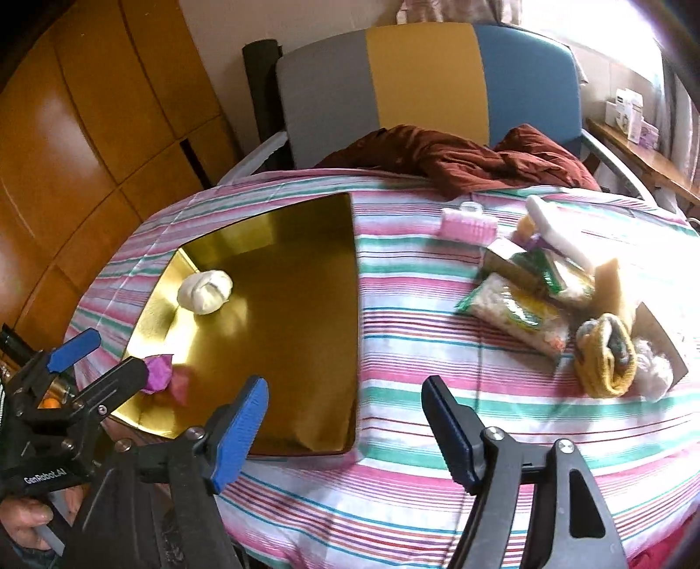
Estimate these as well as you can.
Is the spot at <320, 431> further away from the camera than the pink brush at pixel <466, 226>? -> no
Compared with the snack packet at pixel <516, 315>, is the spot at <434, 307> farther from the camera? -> yes
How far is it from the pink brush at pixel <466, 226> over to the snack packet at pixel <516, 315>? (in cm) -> Estimated: 11.7 centimetres.
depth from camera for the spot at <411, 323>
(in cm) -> It's roughly 23.5 centimetres from the lens.
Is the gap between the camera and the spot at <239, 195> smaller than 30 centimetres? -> no
